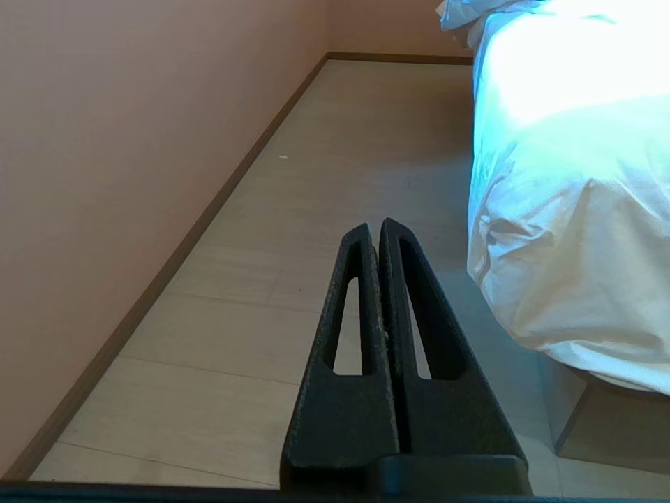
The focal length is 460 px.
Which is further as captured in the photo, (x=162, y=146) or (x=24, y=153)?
(x=162, y=146)

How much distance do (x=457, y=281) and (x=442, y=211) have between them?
325mm

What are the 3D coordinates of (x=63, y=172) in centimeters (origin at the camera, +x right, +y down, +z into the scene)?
(-47.0, -13.7, 78.8)

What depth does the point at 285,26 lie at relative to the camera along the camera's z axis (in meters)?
1.836

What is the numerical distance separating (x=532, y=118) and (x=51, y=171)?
0.742 m

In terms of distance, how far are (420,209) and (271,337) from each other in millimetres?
651

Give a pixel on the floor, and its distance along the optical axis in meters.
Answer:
(321, 210), 1.394 meters

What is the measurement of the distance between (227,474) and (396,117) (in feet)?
5.279

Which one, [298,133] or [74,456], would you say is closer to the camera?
[74,456]

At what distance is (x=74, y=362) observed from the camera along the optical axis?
85.2 centimetres

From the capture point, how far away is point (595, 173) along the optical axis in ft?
1.445

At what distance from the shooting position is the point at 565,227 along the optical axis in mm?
460

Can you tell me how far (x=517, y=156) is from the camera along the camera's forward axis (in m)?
0.491

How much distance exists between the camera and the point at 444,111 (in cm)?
202.9

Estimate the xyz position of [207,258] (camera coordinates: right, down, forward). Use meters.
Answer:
(-0.338, 0.018, 1.215)

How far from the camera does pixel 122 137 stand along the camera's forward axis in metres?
0.934

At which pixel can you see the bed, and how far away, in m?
(615, 425), 0.679 m

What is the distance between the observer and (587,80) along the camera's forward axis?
0.558 metres
